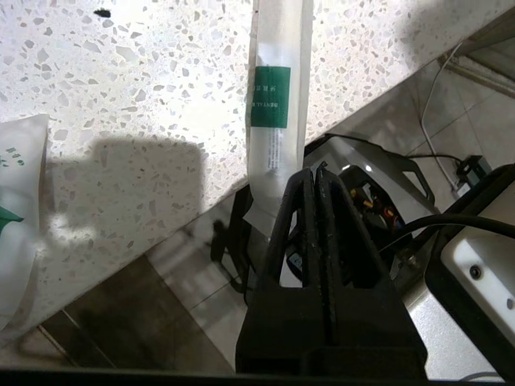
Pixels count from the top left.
### Quick one: depth of the green label at (271, 76)?
165 mm.

### What's the grasp width for the green label at (271, 76)?
17 mm.

### How long is the green label at (271, 76) physically?
28 mm.

